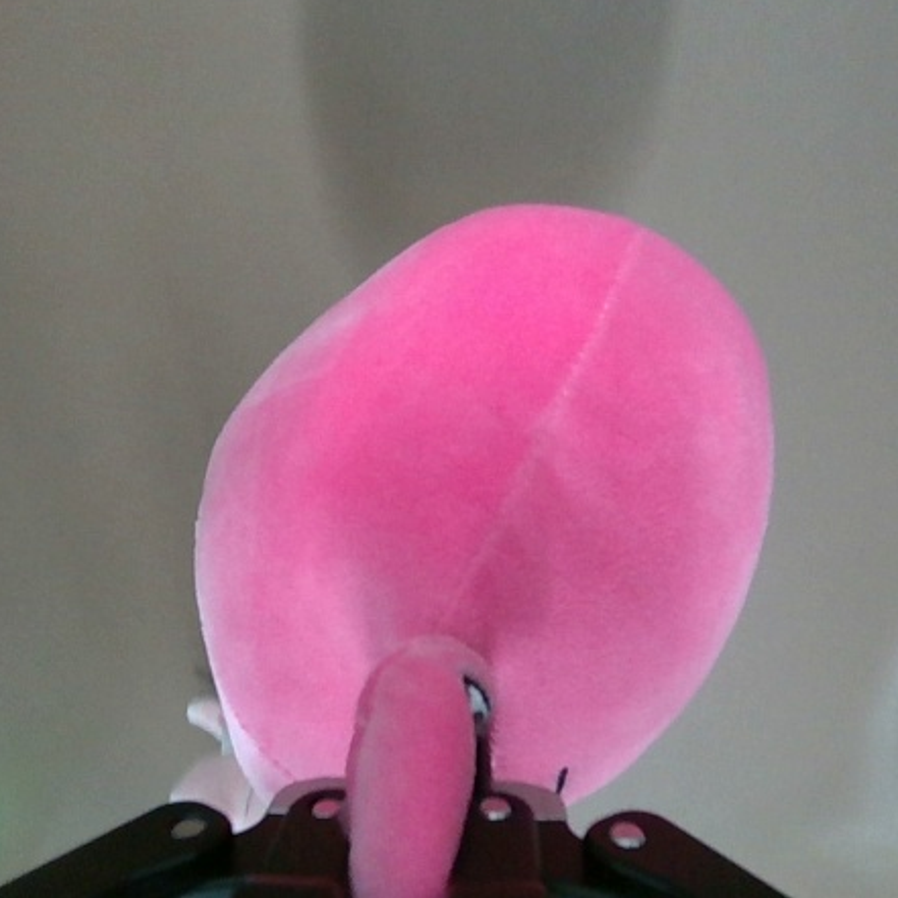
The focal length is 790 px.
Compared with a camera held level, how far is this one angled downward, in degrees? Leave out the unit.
61

